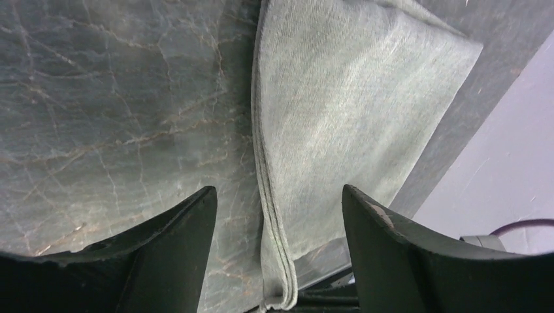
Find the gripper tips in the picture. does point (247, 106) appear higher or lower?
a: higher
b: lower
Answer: a
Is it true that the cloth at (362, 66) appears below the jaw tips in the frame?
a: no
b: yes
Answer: a
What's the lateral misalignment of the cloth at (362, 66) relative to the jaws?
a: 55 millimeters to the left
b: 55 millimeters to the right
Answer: b
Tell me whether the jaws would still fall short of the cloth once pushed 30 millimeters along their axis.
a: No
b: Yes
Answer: b
